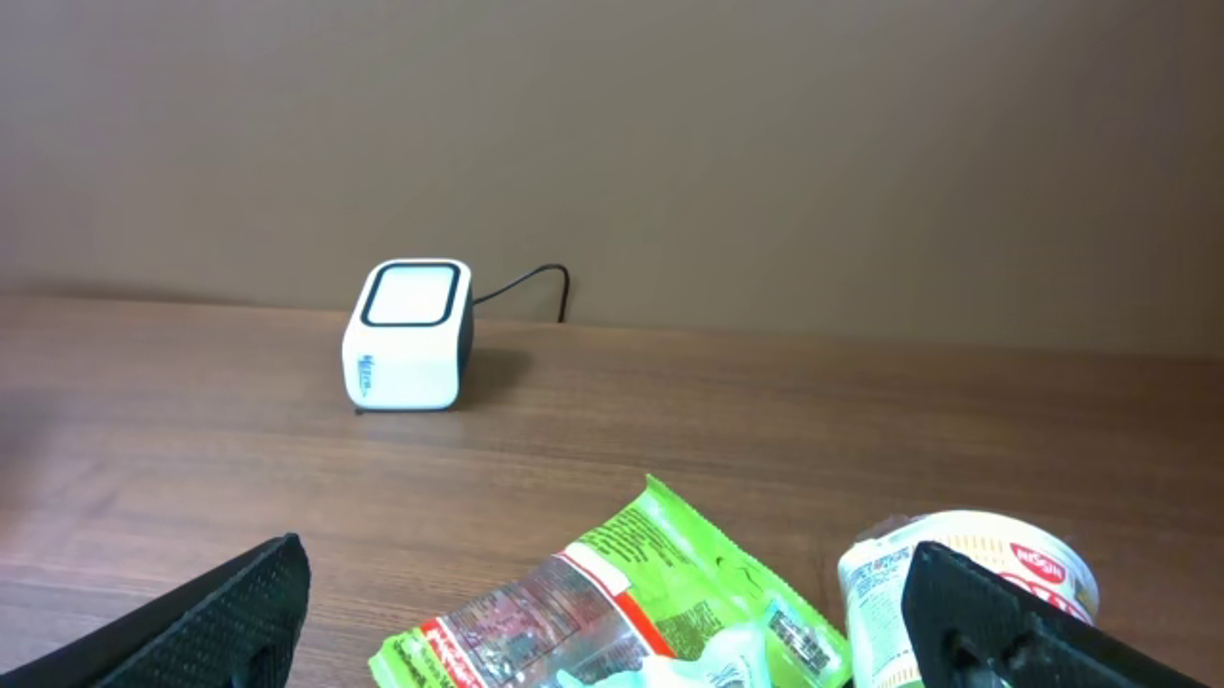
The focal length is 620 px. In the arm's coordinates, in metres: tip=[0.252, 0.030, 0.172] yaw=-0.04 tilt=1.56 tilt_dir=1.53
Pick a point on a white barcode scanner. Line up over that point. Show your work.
White barcode scanner: pixel (406, 350)
Going straight down, the gripper lands: below the image
Offset right in the image ~ -0.155 m
Offset up in the image ~ 0.354 m
Image right, in the arm's axes = (cos(yaw), sin(yaw)) = (cos(-0.04), sin(-0.04)) = (0.999, -0.040)
Image up, in the arm's axes = (-sin(yaw), cos(yaw)) = (0.040, 0.999)
Move = offset right * image right + offset up * image up = -0.155 * (0.999, -0.040) + 0.354 * (0.040, 0.999) = (-0.141, 0.360) m
Target = tip + move = (0.252, 0.030) + (-0.141, 0.360) = (0.111, 0.390) m
Length of the move = sqrt((-0.141)**2 + 0.360**2) = 0.387 m
Lined up to begin with (within 0.02 m)? 0.387 >= 0.02, so no
